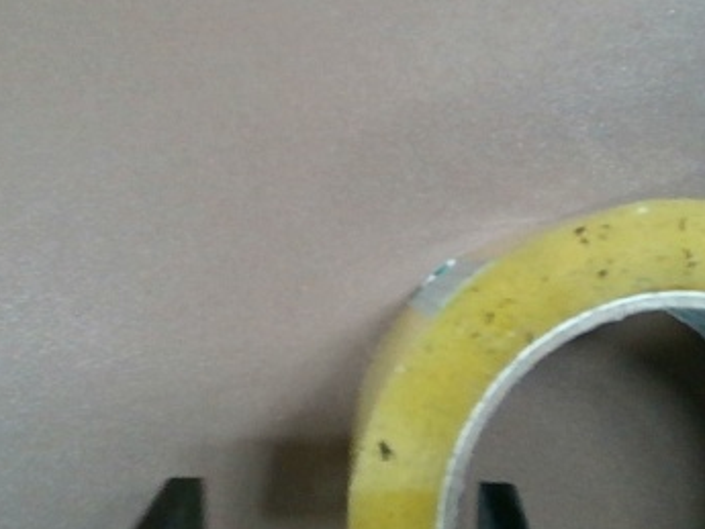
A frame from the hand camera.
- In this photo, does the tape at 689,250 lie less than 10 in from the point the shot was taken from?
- yes
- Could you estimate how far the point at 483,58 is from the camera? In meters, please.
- I'd say 0.176 m.
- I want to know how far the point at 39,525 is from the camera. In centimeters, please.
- Maybe 17.5 cm.
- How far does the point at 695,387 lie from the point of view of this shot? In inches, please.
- Roughly 6.9 in from the viewpoint.
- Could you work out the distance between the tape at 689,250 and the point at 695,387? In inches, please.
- 2.5 in
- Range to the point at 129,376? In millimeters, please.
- The point at 129,376 sits about 175 mm away.
